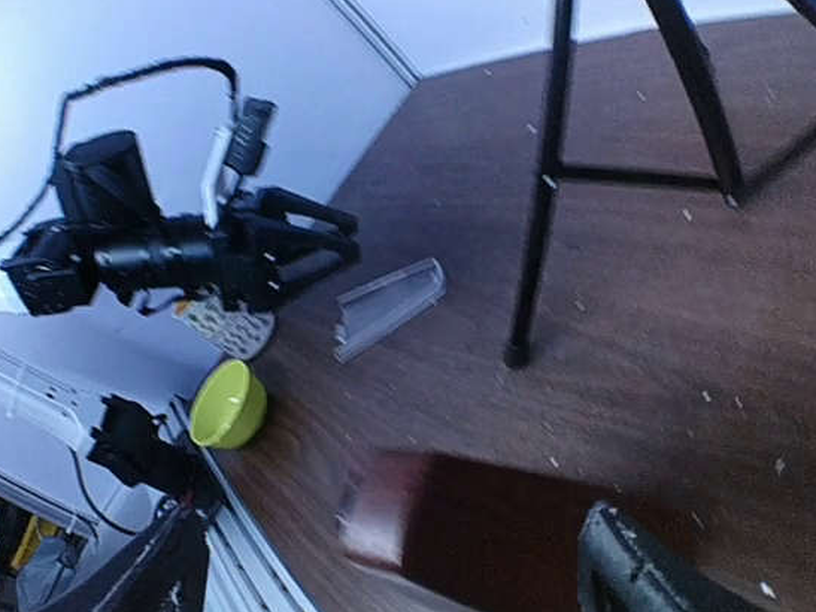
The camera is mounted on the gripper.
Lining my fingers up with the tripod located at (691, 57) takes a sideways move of 7 in right.
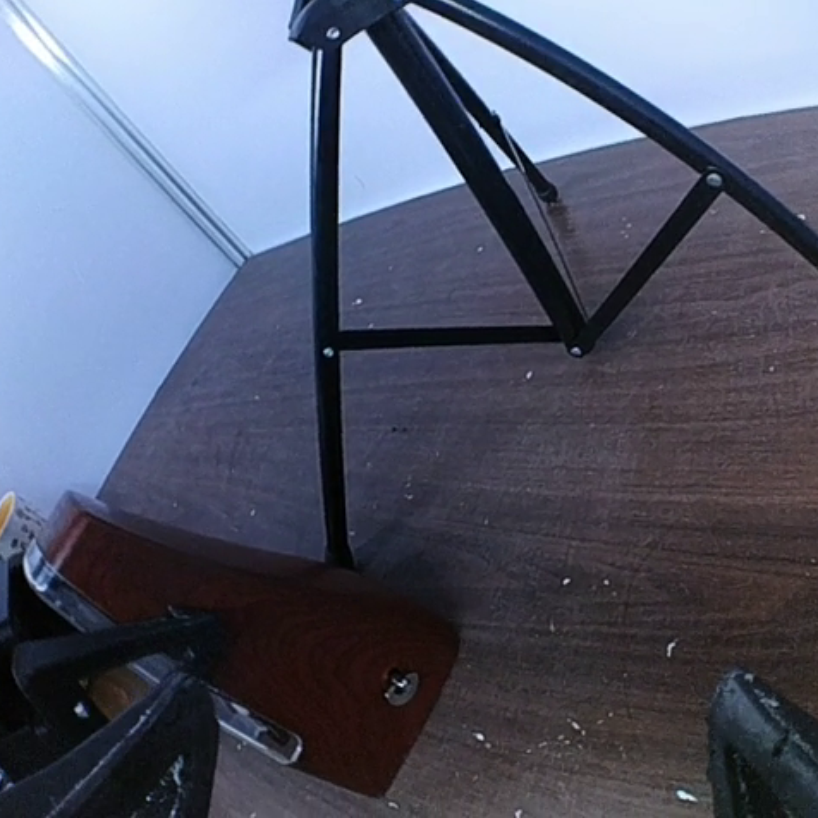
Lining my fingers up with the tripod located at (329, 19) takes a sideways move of 2 in left.
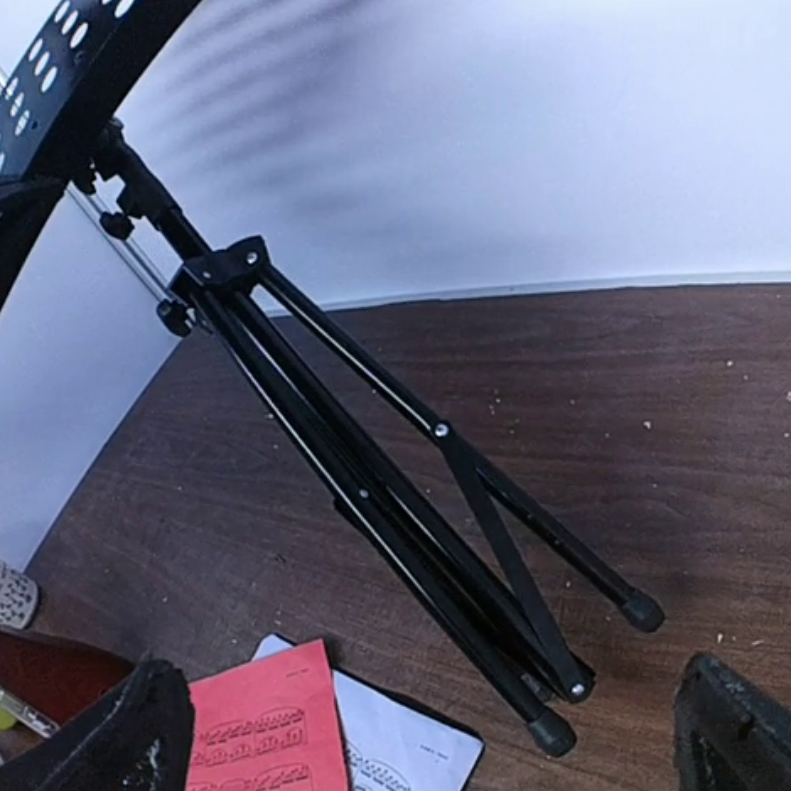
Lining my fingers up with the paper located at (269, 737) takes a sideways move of 5 in left.
